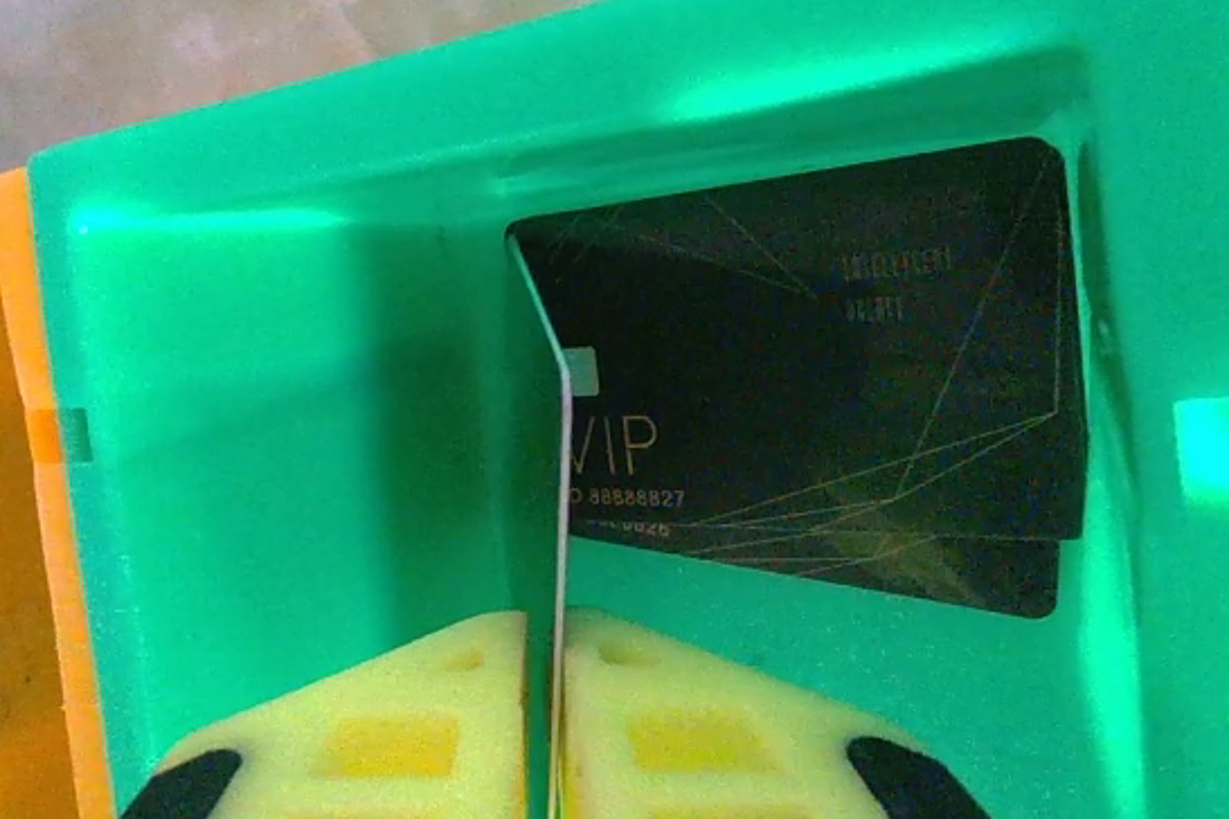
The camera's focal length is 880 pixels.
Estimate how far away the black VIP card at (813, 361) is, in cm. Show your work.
Actual size ≈ 5.3 cm
Opposite edges: (786, 181), (839, 533)
Apparent size = sqrt((839 - 786)^2 + (533 - 181)^2) = 356 px
Depth = focal length * actual size / apparent size = 880 * 5.3 / 356 = 13.1 cm
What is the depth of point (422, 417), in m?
0.146
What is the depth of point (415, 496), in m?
0.144
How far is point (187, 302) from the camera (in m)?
0.111
